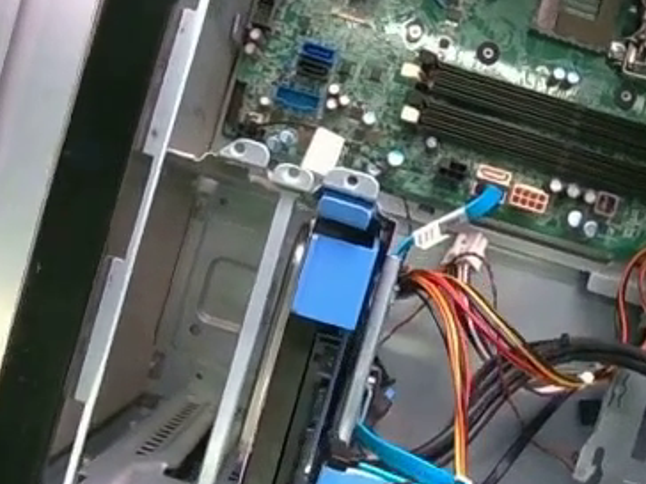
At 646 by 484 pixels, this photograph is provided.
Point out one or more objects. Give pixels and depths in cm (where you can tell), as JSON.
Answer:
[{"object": "open black computer case", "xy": [80, 273], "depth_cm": 21.1}, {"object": "thin blue ribbon cable", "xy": [393, 451]}, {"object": "disk", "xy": [341, 273], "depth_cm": 22.3}]

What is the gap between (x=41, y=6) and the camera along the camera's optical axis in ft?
1.284

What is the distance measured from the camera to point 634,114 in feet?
1.177

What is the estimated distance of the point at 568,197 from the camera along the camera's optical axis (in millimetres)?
359

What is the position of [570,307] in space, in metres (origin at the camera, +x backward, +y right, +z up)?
(-0.371, 0.135, -0.036)

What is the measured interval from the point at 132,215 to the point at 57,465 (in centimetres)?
7.9

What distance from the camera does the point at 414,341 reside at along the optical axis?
0.375 meters

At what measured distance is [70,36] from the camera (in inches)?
15.39

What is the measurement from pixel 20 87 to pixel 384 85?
0.196 m

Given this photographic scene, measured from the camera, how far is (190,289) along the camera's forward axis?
38.5 cm

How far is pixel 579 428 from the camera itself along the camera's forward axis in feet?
1.230

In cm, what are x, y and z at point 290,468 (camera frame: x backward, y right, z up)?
(-22.9, -1.0, -7.4)

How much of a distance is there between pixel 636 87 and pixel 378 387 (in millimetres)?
207

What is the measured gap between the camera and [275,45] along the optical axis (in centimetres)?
36.9

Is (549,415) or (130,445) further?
(549,415)

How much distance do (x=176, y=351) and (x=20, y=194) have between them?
0.393 ft

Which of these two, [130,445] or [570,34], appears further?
[570,34]

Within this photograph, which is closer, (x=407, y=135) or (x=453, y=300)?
(x=453, y=300)
